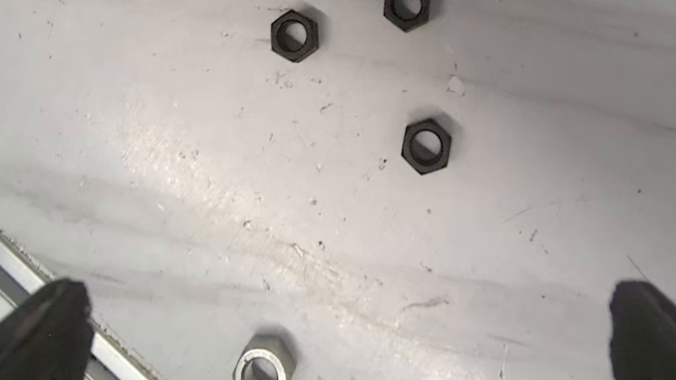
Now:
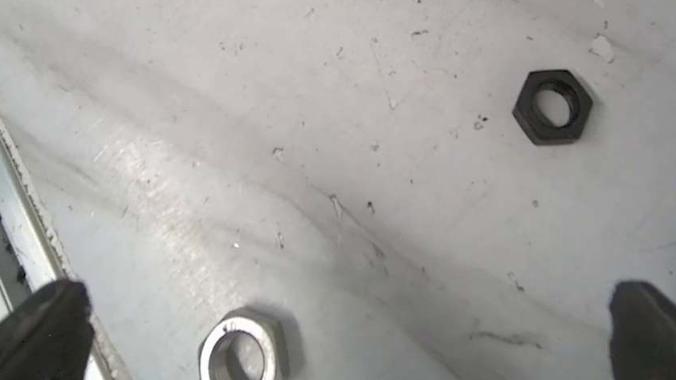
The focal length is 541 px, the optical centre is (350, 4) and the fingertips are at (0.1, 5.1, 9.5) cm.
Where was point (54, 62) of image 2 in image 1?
[57, 202]
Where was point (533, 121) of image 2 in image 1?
[417, 155]
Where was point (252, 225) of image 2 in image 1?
[244, 280]
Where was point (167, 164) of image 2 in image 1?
[170, 255]
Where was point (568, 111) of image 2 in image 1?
[438, 142]
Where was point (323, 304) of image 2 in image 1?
[306, 317]
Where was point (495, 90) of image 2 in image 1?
[388, 137]
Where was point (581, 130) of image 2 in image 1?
[448, 154]
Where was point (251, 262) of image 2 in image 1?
[251, 305]
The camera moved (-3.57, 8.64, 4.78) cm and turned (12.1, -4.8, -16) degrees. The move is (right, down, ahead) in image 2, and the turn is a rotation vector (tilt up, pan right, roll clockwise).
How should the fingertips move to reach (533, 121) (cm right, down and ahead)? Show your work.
In image 1: (417, 155)
Lens distortion: small
Corrected for the turn = (417, 155) rotated by (-12.1, 4.8, 16) degrees = (405, 310)
Disparity in y = 310 - 121 = 189 px
Pixels from centre = 310 - 4 = 306 px
Depth = (focal length × move down - pixels from centre × move ahead) / disparity = (541 × 8.64 - 306 × 4.78) / 189 = (4674.24 - 1462.68) / 189 = 3211.56 / 189 = 17.0 cm
Right of the camera ≈ 5.8 cm
Down from the camera ≈ 3.4 cm
From the fingertips = (right, down, depth) - fingertips = (5.8, 3.4, 17.0) - (0.1, 5.1, 9.5) = (5.7, -1.7, 7.5) cm
Between the fingers? no
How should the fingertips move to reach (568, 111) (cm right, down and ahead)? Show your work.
In image 1: (438, 142)
Lens distortion: small
Corrected for the turn = (438, 142) rotated by (-12.1, 4.8, 16) degrees = (432, 303)
Disparity in y = 303 - 111 = 192 px
Pixels from centre = 303 - 4 = 299 px
Depth = (focal length × move down - pixels from centre × move ahead) / disparity = (541 × 8.64 - 299 × 4.78) / 192 = (4674.24 - 1429.22) / 192 = 3245.02 / 192 = 16.9 cm
Right of the camera ≈ 6.8 cm
Down from the camera ≈ 3.1 cm
From the fingertips = (right, down, depth) - fingertips = (6.8, 3.1, 16.9) - (0.1, 5.1, 9.5) = (6.7, -2.0, 7.4) cm
Between the fingers? no
